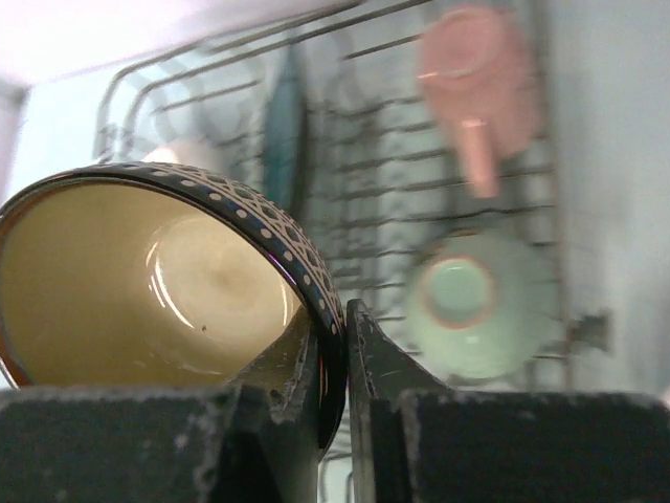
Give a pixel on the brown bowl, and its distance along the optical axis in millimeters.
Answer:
(150, 284), 166 millimeters

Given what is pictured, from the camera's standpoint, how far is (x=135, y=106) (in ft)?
1.976

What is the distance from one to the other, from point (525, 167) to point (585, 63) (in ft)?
0.315

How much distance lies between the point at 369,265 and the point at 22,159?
634 millimetres

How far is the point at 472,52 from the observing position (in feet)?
0.910

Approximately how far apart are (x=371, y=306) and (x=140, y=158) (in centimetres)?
37.7

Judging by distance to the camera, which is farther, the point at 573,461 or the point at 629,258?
the point at 629,258

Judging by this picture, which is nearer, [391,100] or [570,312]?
[570,312]

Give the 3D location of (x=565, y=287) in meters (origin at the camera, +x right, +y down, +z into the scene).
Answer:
(0.174, 0.027, 0.338)

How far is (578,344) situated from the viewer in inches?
12.93

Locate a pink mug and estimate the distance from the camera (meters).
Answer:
(474, 79), 0.278 meters

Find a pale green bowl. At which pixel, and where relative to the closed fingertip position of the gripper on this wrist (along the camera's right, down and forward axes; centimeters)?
[463, 294], offset (8.7, 1.1, 15.4)

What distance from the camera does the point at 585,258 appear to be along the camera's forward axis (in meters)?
0.336

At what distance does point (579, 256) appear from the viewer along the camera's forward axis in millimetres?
338

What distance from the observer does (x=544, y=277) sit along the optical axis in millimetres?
347

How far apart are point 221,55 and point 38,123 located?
37.9 centimetres

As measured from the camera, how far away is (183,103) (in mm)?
562

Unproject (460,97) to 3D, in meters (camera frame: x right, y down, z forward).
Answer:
(0.079, -0.097, 0.284)

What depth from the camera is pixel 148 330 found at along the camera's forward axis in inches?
6.60

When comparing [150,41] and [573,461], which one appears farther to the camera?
[150,41]
